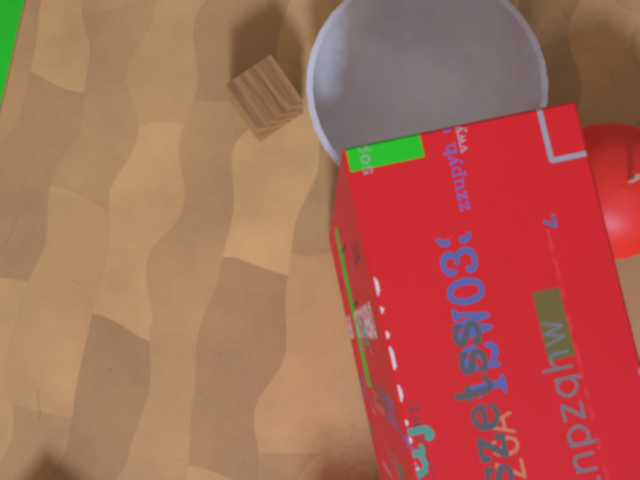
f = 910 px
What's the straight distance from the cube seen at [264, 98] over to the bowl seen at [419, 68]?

84 millimeters

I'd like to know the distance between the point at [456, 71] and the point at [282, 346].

164 millimeters

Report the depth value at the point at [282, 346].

449 millimeters

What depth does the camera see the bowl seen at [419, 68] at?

460 millimeters

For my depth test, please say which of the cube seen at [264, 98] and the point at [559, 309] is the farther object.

the cube seen at [264, 98]

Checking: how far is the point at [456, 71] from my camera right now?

460 millimeters

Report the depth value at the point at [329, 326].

450 millimeters

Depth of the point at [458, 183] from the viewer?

240 millimeters

